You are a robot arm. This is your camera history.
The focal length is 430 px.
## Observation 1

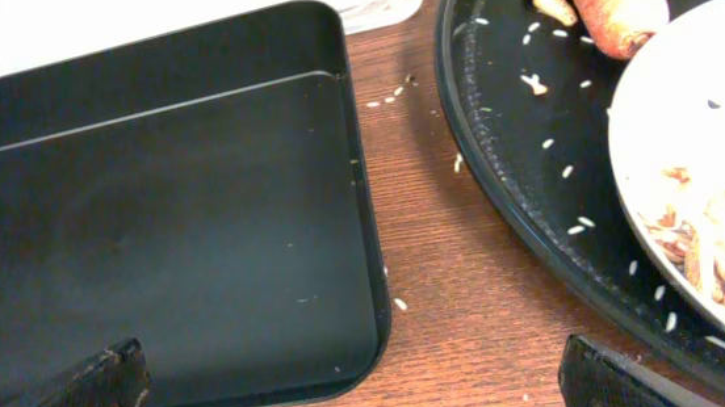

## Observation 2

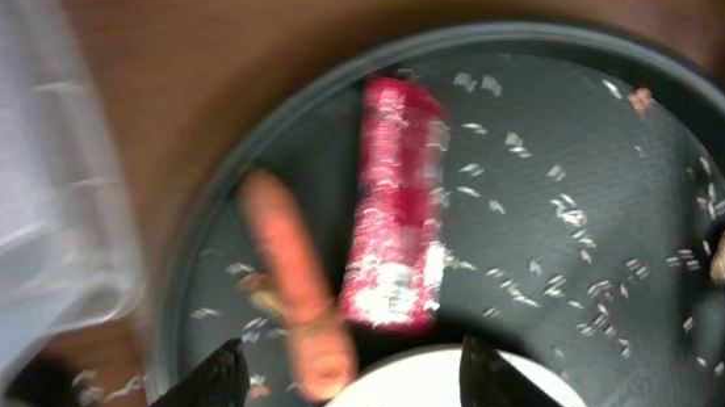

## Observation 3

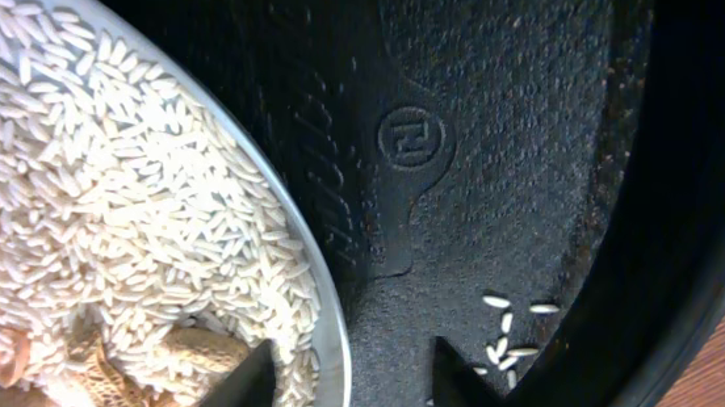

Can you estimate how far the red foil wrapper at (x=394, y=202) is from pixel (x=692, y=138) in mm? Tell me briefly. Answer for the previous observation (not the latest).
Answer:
Looks like 167 mm.
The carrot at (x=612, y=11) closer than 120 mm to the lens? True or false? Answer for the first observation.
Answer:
false
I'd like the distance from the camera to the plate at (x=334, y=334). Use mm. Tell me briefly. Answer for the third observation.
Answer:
Its depth is about 110 mm.
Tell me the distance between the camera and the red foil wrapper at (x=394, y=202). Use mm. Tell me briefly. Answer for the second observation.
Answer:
I'd estimate 210 mm.
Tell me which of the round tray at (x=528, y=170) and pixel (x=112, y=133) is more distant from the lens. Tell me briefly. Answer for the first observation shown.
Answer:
Pixel (x=112, y=133) is the more distant one.
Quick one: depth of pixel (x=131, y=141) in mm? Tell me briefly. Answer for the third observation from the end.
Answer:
About 248 mm.
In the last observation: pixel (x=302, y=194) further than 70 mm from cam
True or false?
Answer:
true
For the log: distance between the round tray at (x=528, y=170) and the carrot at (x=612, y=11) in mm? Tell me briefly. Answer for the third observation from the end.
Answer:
Straight line: 82 mm.
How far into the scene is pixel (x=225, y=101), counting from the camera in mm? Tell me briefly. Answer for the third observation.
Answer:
Roughly 91 mm from the viewpoint.
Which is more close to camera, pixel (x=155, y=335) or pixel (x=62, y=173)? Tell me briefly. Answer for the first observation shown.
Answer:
Pixel (x=155, y=335) is closest.
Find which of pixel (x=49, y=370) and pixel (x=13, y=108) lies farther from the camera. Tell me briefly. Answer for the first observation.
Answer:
Pixel (x=13, y=108) is deeper.
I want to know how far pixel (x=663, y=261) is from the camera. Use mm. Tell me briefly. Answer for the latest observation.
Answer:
I'd say 90 mm.
